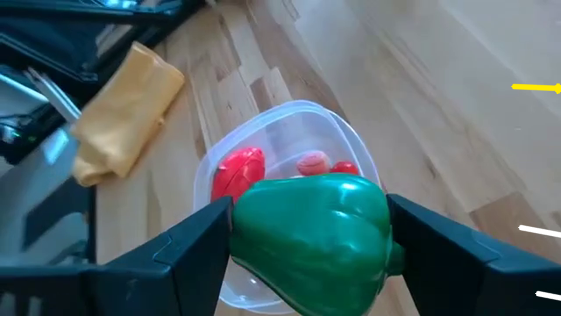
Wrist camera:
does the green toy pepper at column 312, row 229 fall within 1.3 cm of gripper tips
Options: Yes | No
No
